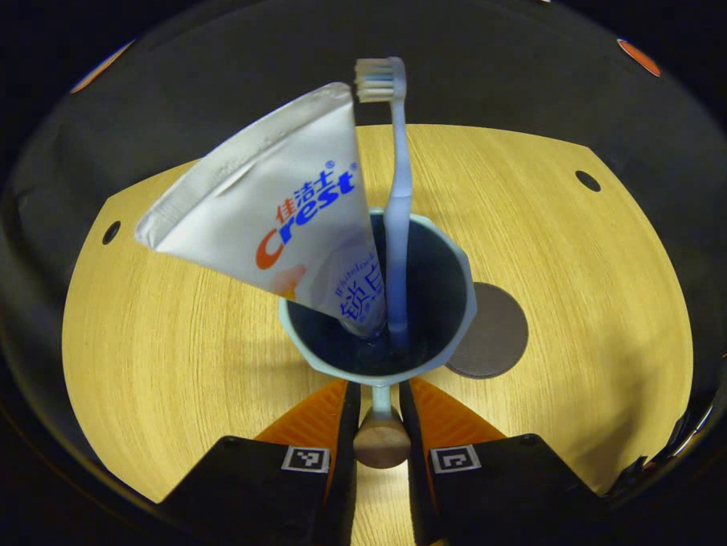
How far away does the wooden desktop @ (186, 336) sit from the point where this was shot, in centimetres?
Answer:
around 25 centimetres
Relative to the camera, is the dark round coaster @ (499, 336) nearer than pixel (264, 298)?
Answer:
yes
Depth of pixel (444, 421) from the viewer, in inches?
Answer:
around 3 inches
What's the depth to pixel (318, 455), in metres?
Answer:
around 0.06 metres
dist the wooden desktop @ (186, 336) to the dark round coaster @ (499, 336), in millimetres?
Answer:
around 347 millimetres
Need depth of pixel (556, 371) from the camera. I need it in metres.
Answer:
around 0.19 metres
